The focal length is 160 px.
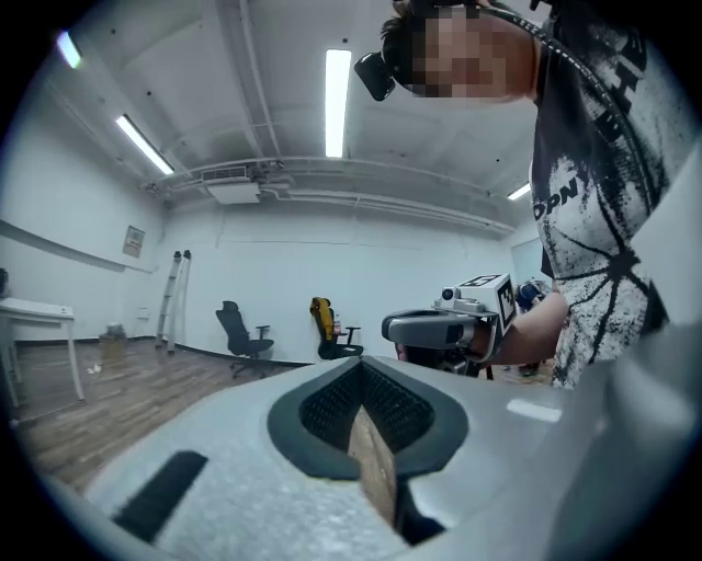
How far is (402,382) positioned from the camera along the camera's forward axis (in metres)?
0.073

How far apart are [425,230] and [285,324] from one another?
315.4 centimetres

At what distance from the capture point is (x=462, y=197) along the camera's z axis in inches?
122.66

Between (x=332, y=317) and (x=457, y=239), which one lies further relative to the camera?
(x=457, y=239)

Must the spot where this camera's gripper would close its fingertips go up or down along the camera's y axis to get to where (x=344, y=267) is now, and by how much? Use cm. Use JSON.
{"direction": "up", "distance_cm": 23.8}

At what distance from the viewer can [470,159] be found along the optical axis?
2.197 m

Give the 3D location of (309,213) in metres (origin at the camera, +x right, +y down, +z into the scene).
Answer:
(-0.887, -1.275, 3.024)

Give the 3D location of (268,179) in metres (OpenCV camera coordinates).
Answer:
(-1.489, -1.701, 2.379)

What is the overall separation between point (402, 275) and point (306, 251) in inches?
68.67

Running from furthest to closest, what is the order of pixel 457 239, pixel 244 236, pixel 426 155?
pixel 457 239 → pixel 244 236 → pixel 426 155

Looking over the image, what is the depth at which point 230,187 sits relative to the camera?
7.418 ft

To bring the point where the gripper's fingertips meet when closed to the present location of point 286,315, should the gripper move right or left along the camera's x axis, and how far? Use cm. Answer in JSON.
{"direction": "left", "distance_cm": 110.1}

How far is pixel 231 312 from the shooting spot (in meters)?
2.297

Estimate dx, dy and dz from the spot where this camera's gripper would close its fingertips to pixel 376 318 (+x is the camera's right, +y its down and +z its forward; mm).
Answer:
(336, 594, 2525)

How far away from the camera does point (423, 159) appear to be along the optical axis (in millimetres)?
2344

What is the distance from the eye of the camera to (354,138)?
2.059 meters

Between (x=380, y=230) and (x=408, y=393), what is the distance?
3203mm

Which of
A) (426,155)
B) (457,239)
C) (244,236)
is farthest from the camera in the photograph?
(457,239)

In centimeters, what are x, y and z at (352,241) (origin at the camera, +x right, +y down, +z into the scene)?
(-5.4, -67.6, 296.1)

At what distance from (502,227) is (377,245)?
3.106 metres

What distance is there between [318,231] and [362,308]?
159.2 centimetres

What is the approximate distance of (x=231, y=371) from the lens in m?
2.063

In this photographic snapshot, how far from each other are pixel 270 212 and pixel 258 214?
0.850 ft

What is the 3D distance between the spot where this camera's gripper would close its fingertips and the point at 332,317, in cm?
246.1

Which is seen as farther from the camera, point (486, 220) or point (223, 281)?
point (486, 220)

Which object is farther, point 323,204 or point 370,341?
point 323,204

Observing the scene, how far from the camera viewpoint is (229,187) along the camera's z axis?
225.2cm
